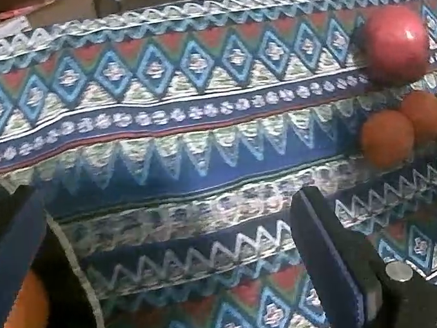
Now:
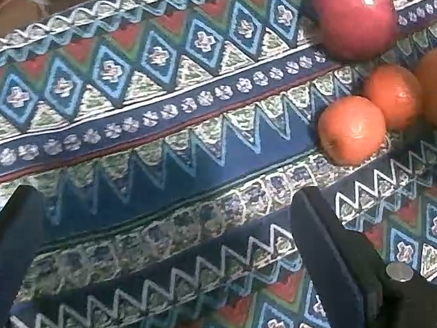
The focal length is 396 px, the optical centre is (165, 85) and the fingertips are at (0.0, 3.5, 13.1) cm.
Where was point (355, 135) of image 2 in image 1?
[392, 141]
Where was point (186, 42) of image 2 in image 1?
[259, 49]
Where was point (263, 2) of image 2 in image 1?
[323, 26]
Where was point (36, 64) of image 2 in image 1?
[131, 46]
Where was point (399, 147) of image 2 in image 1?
[421, 160]
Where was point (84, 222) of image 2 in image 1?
[166, 186]
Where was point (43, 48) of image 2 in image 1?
[139, 34]
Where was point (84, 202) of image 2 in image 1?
[167, 169]
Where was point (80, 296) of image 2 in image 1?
[150, 251]
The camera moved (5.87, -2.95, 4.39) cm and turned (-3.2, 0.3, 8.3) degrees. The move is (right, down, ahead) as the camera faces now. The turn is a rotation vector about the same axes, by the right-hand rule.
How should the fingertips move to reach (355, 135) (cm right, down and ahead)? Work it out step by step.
Same point in image 1: (392, 141)
Lens distortion: large, but it has little effect on this depth
With the camera's turn undone = (392, 141) rotated by (3.2, -0.3, -8.3) degrees = (392, 86)
Parallax in y = 86 - 135 = -49 px
Pixels from centre = 86 - 85 = 1 px
Depth = (focal length * move down - pixels from centre * move ahead) / parallax = (396 * (-2.95) - 1 * 4.39) / (-49) = (-1168.2 - 4.39) / (-49) = -1172.59 / (-49) = 23.9 cm
Right of the camera ≈ 12.6 cm
Down from the camera ≈ 3.3 cm
From the fingertips = (right, down, depth) - fingertips = (12.6, 3.3, 23.9) - (0.0, 3.5, 13.1) = (12.6, -0.2, 10.8) cm
If I closed now, would that point be between the fingertips? no
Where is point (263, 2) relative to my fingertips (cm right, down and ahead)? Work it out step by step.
Same point in image 1: (323, 26)
Lens distortion: too large to triangulate
Estimated depth ≈ 30.1 cm
Right of the camera ≈ 7.8 cm
Down from the camera ≈ -6.5 cm
From the fingertips = (right, down, depth) - fingertips = (7.8, -6.5, 30.1) - (0.0, 3.5, 13.1) = (7.8, -10.0, 17.0) cm
If I closed now, would that point be between the fingertips? no
